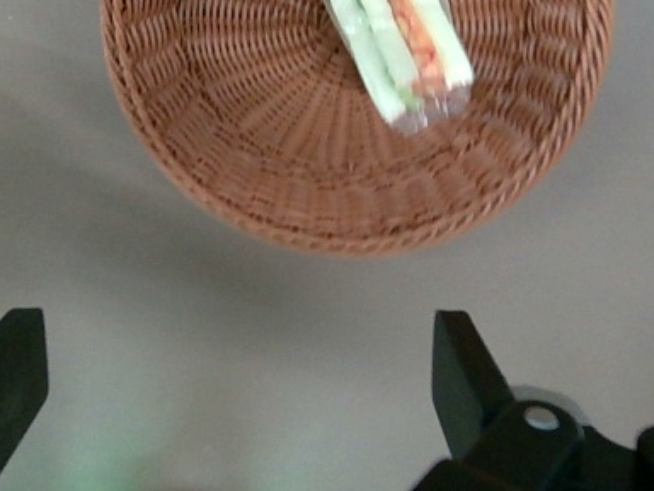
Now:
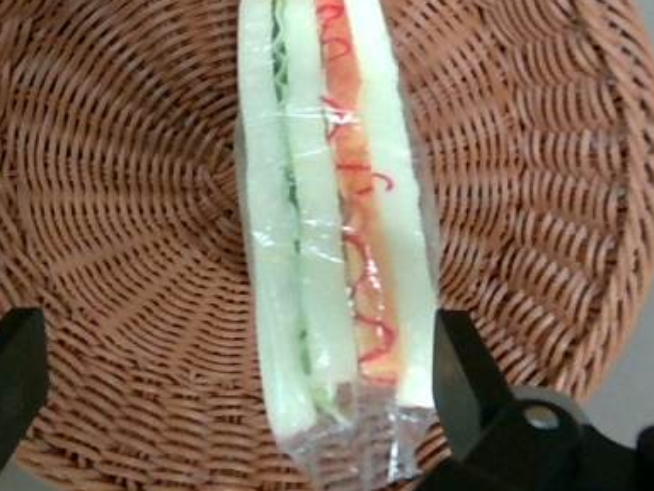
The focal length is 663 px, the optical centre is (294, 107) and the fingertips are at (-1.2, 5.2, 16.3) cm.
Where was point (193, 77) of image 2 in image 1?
out of view
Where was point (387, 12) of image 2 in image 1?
out of view
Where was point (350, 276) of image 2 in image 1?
[403, 33]
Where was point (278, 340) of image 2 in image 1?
[375, 77]
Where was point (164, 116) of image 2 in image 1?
[276, 3]
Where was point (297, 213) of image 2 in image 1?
[365, 12]
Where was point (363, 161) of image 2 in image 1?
out of view
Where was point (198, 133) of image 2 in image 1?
[300, 6]
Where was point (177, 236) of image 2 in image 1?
[310, 77]
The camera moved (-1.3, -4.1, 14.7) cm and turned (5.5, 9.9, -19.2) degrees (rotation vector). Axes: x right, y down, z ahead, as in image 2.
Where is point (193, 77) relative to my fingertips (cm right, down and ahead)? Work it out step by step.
Same point in image 1: out of view, so can't triangulate
Depth ~ 26.2 cm
Right of the camera = (x - centre x) * depth / focal length = (193 - 294) * 26.2 / 663 = -4.0 cm
Down from the camera = (y - centre y) * depth / focal length = (77 - 107) * 26.2 / 663 = -1.2 cm
Offset = (right, down, depth) - fingertips = (-4.0, -1.2, 26.2) - (-1.2, 5.2, 16.3) = (-2.8, -6.4, 9.9) cm
Would the fingertips close on that exact spot? no
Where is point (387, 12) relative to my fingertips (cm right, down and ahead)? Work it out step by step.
Same point in image 1: out of view, so can't triangulate
Depth ~ 25.6 cm
Right of the camera = (x - centre x) * depth / focal length = (387 - 294) * 25.6 / 663 = 3.6 cm
Down from the camera = (y - centre y) * depth / focal length = (12 - 107) * 25.6 / 663 = -3.7 cm
Offset = (right, down, depth) - fingertips = (3.6, -3.7, 25.6) - (-1.2, 5.2, 16.3) = (4.8, -8.9, 9.3) cm
Would the fingertips close on that exact spot? no
